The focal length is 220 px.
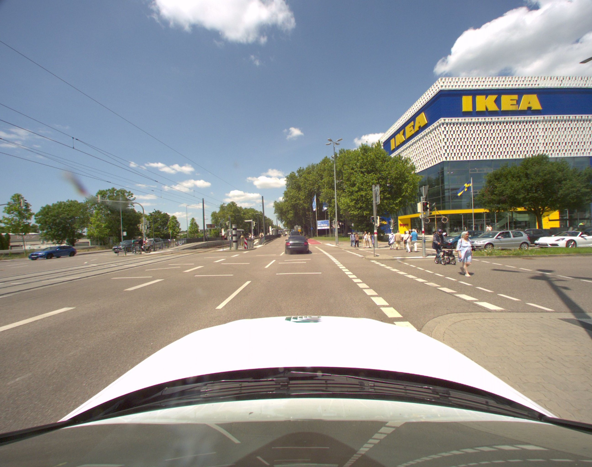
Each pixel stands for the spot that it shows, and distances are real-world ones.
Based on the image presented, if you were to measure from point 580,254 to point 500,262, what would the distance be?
250 inches

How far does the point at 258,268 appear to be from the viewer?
9.71 meters

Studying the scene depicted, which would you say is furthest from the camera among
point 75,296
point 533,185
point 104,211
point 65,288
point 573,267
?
point 104,211

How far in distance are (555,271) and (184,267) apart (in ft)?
49.8

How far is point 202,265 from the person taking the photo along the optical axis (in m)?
11.2

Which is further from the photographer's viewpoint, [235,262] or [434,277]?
[235,262]

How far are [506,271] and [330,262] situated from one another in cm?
682

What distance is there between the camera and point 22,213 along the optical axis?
29.2m

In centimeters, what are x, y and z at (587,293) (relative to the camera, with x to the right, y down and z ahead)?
(664, 140, 512)

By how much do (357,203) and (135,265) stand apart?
31.1 meters

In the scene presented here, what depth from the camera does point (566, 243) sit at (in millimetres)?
15139

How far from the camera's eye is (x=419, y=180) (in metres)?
36.3

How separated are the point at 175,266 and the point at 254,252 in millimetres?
8685

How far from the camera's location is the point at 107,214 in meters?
58.8

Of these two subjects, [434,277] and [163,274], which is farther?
[163,274]

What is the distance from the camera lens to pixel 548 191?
26.4 m

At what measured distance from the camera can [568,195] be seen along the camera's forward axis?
24933 millimetres

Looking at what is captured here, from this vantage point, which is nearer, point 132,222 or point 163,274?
point 163,274

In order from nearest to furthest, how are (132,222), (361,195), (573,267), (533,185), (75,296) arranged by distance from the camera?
(75,296) < (573,267) < (533,185) < (361,195) < (132,222)

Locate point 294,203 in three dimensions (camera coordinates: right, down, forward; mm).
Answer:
(-1366, -7356, 57957)

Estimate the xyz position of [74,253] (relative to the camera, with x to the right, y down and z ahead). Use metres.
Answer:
(-28.90, 2.70, 28.37)

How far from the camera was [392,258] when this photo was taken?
38.9 feet

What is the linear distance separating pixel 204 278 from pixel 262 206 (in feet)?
121
